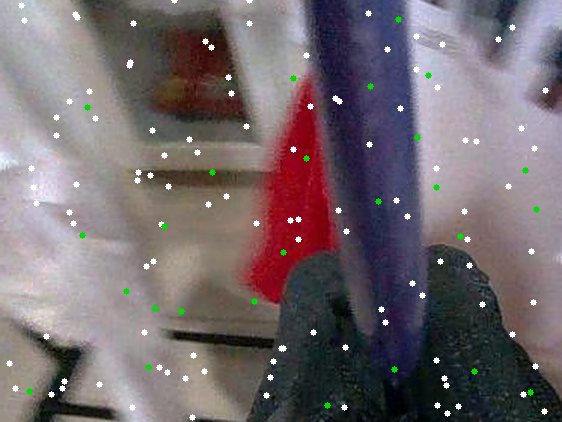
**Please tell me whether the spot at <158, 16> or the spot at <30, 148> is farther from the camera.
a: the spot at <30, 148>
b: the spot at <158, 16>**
b: the spot at <158, 16>

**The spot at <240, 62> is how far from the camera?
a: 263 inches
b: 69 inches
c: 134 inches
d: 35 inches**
d: 35 inches

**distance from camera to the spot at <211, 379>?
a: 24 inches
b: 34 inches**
b: 34 inches

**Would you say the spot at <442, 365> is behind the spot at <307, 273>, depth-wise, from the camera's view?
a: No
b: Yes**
a: No

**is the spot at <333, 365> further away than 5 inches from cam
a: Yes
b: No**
b: No

